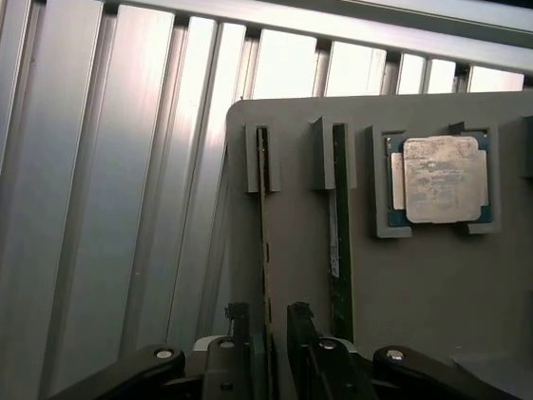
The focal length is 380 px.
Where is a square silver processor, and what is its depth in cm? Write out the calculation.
Pixel: (446, 166)
Edge pixels: (445, 136), (445, 222)
Apparent span = 222 - 136 = 86 px
Physical span ≈ 4.3 cm
Depth = focal length × physical span / apparent span = 380 × 4.3 / 86 = 19.0 cm
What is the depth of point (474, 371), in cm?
18.7
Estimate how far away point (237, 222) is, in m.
0.199
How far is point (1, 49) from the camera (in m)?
0.204
